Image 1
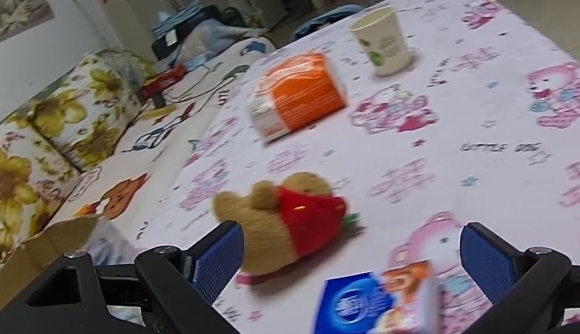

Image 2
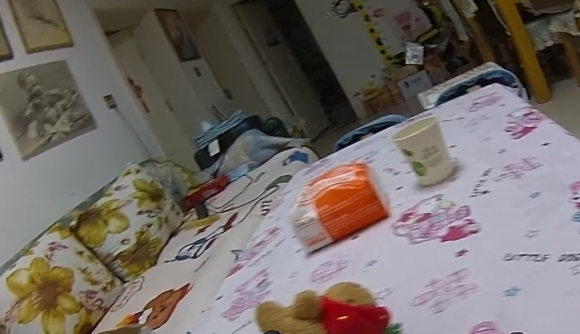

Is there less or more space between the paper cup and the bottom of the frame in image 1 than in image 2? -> More.
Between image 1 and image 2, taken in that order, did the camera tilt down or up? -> Up.
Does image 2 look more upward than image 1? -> Yes.
